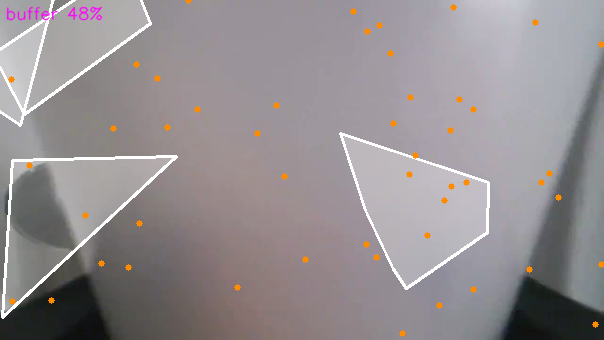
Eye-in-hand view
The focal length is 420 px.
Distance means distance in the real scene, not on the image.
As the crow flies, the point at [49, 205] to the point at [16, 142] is 214 millimetres.
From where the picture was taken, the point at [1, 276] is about 359 millimetres away.
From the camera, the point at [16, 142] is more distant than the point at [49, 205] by 160 millimetres.
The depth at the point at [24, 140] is 480 millimetres.
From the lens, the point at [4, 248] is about 378 millimetres away.
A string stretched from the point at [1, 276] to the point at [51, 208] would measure 105 millimetres.
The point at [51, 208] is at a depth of 314 millimetres.
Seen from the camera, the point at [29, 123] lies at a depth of 503 millimetres.
